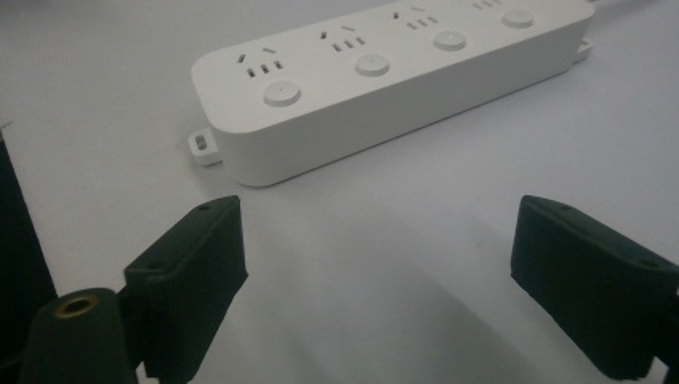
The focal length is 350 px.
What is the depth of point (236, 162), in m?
0.139
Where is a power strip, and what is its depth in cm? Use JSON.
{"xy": [313, 92], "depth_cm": 14.1}
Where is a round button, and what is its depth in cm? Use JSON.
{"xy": [281, 93], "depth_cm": 13.8}
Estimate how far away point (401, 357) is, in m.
0.107
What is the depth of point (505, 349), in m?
0.107
